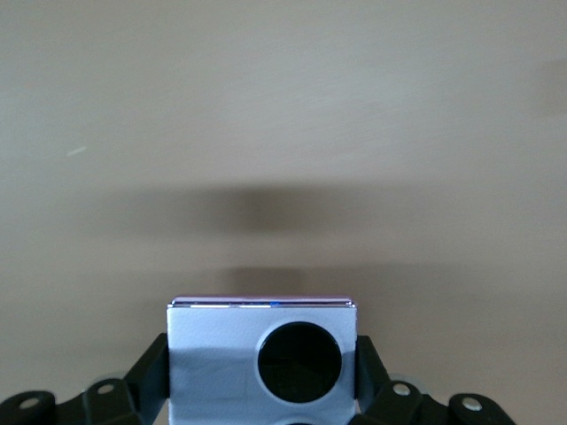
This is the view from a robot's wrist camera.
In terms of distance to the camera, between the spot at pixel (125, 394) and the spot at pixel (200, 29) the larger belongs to the spot at pixel (200, 29).
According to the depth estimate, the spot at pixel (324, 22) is 185 mm from the camera.
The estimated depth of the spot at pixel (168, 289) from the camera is 215 mm.
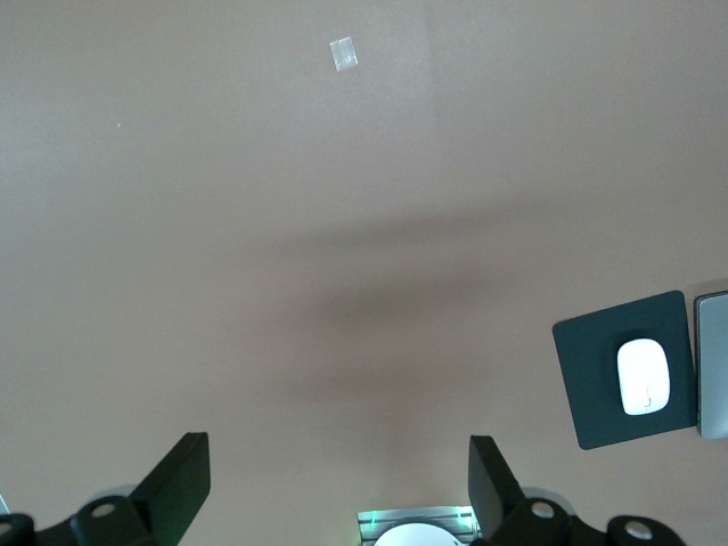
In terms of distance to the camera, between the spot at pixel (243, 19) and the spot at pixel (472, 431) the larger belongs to the spot at pixel (472, 431).
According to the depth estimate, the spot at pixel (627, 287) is 541 mm from the camera.
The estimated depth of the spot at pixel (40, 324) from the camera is 618 mm.
